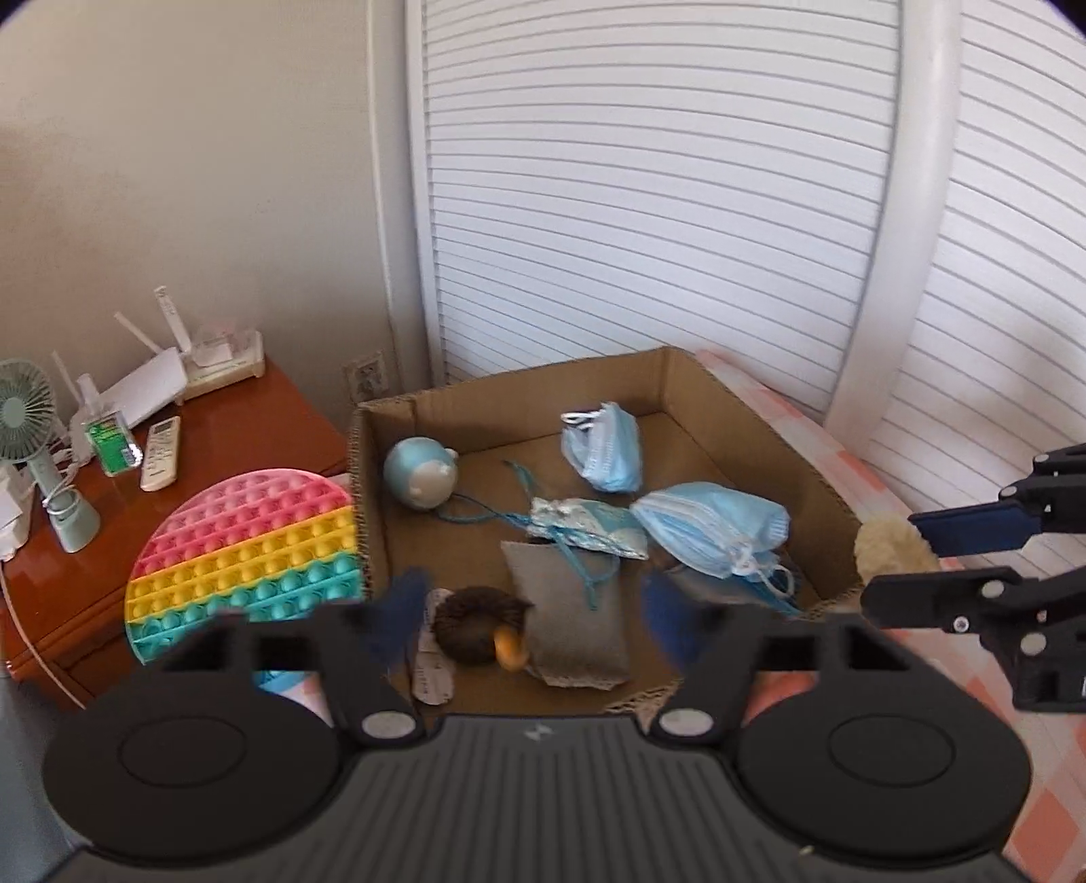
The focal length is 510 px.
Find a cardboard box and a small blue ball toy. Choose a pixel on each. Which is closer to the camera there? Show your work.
Cardboard box: at (699, 433), depth ≈ 38.6 cm
Small blue ball toy: at (420, 470), depth ≈ 30.7 cm
Comparison: 30.7 < 38.6
Closer: small blue ball toy
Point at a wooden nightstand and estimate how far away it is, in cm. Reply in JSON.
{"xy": [254, 424], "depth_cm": 53.2}
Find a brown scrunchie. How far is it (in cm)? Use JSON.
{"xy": [465, 621], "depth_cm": 25.2}
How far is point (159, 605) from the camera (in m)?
0.263
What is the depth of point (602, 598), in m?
0.260
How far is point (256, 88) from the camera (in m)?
0.522
